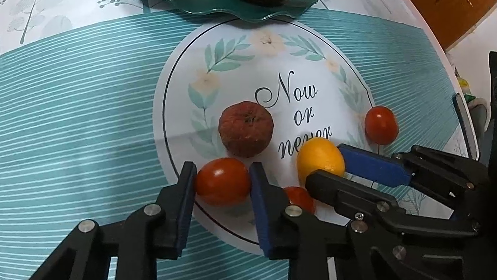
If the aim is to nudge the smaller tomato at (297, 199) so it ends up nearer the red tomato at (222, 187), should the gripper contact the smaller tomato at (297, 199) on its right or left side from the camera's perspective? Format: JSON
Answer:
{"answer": "right"}
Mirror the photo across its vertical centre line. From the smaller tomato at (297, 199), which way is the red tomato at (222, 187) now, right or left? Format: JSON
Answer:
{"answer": "right"}
